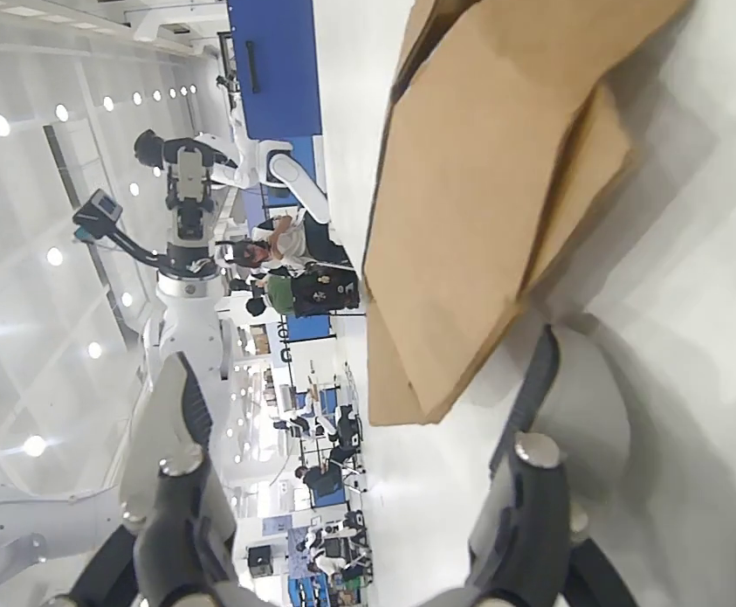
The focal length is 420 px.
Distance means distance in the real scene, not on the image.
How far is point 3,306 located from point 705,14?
6035mm

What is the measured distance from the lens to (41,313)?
492.5 centimetres

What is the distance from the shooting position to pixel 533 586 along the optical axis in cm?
6.2

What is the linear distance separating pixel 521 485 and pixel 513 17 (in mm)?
91

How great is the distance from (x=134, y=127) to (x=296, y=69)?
6.20 meters

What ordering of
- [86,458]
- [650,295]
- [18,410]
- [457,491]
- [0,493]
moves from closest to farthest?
1. [650,295]
2. [457,491]
3. [0,493]
4. [18,410]
5. [86,458]

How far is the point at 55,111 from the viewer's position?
5.32m

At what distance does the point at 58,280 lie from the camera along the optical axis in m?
5.25

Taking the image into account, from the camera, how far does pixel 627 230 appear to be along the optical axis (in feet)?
0.31

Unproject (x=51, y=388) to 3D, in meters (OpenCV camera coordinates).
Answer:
(-3.957, 1.036, 4.909)

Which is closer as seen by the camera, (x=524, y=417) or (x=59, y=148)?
(x=524, y=417)

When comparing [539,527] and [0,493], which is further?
[0,493]

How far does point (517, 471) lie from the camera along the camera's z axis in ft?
0.26

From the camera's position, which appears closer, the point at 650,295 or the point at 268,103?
the point at 650,295

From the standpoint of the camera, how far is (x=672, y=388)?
0.278 feet

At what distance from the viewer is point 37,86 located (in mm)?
5040

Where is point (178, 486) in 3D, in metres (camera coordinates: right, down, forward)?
(-0.036, 0.035, 0.077)

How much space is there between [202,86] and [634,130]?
24.462ft

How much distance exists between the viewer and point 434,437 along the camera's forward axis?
0.808 feet

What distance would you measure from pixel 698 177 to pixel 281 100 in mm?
1430

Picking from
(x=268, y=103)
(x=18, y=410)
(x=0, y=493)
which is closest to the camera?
(x=0, y=493)

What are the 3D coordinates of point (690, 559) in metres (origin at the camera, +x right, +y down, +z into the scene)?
(0.065, 0.051, 0.081)

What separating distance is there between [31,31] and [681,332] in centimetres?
729.8
